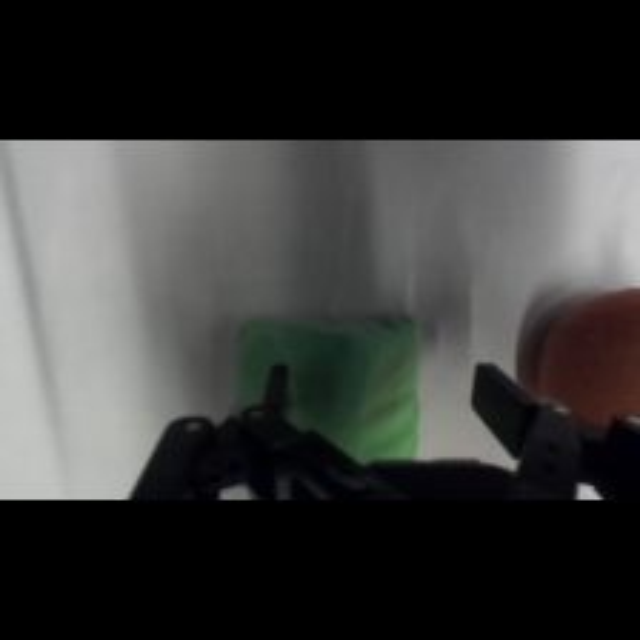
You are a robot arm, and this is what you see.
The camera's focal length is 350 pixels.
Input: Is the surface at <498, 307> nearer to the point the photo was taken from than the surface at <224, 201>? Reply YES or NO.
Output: NO
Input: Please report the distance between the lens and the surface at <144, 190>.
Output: approx. 16.3 cm
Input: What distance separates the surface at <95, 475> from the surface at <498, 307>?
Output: approx. 23.7 cm
